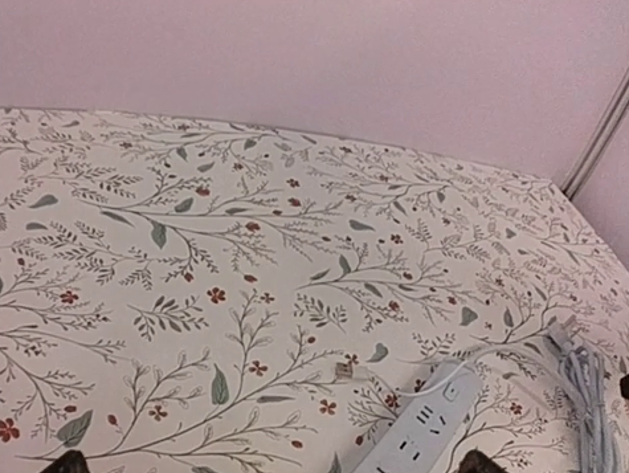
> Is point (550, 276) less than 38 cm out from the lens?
no
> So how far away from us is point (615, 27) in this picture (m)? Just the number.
0.641
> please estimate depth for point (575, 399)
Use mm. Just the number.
393
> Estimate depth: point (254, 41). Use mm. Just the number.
559
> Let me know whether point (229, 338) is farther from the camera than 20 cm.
yes
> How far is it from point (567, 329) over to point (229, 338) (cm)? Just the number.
41.5
